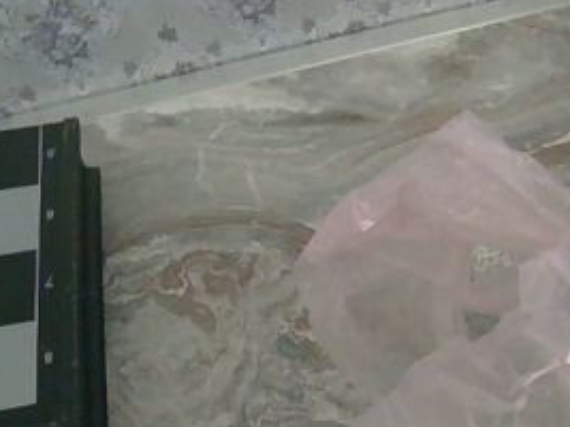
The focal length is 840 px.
The spot at (357, 39) farther than the spot at (329, 199) by?
=> 8.4 cm
Which is at less depth: the spot at (233, 82) or the spot at (69, 276)?
=> the spot at (69, 276)
How far into the scene is the spot at (169, 41), counting from the camera?
=> 54.3 cm
Estimate how far from the lens the spot at (141, 425) is.
=> 39.7 cm
Estimate depth: the spot at (460, 48).
=> 53.2 cm
